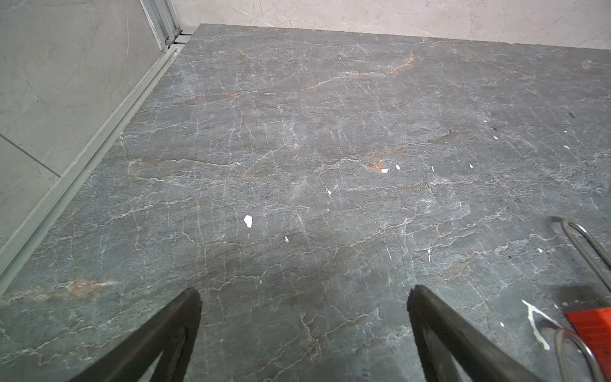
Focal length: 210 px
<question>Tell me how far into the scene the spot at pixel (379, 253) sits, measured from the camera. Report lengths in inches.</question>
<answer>6.3 in</answer>
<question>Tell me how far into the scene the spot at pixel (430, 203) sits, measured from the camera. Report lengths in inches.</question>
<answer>7.3 in</answer>
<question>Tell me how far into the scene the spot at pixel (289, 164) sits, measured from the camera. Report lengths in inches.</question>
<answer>8.0 in</answer>
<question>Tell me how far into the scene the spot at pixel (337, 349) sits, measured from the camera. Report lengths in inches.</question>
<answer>5.1 in</answer>
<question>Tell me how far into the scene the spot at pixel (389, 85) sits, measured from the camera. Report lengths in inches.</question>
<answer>10.9 in</answer>
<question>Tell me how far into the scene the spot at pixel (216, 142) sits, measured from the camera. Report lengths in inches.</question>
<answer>8.5 in</answer>
